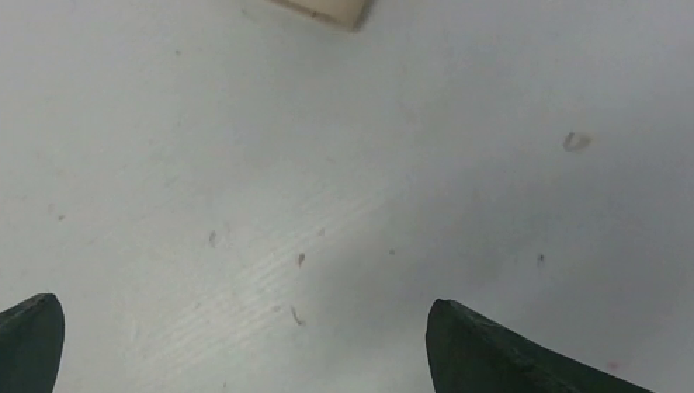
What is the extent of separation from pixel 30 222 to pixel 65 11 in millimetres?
114

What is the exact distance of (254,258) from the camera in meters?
0.294

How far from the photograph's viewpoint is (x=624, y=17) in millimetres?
283

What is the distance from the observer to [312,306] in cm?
28.9

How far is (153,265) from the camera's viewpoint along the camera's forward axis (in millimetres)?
299

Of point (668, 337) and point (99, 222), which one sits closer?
point (668, 337)

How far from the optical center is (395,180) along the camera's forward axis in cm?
28.9

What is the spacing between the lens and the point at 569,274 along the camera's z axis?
27.9 cm

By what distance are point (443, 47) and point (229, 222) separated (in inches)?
5.05

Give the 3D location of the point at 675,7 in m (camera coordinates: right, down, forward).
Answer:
(0.135, -0.078, 0.281)

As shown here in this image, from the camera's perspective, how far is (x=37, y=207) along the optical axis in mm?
307

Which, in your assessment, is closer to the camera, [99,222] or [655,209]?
[655,209]

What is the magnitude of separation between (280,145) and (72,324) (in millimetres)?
145

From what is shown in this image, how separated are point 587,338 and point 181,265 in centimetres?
18.8

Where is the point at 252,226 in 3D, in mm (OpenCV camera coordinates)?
(-47, 15, 295)

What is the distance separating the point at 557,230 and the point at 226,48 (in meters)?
0.175

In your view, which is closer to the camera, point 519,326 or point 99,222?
point 519,326

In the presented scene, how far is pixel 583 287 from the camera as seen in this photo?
27.8 cm

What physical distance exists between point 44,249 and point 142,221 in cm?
6.0

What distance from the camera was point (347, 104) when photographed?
29.3 cm

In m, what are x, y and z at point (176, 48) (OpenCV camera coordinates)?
(-0.087, -0.075, 0.304)
